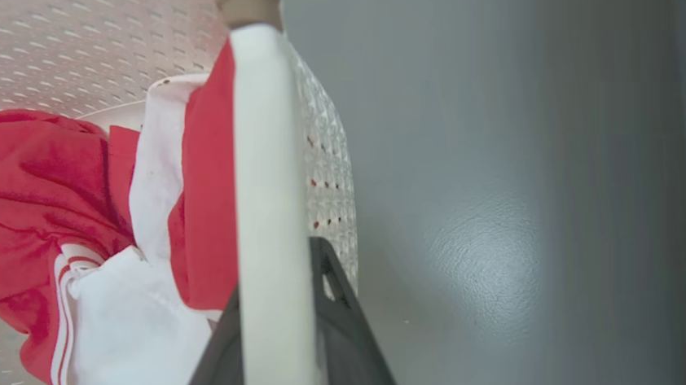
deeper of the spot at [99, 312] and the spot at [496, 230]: spot at [496, 230]
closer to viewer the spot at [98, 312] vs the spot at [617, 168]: spot at [98, 312]
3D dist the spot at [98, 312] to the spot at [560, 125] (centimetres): 28.9
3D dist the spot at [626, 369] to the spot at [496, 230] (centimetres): 10.6
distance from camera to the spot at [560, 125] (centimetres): 27.8
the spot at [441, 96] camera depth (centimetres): 29.7
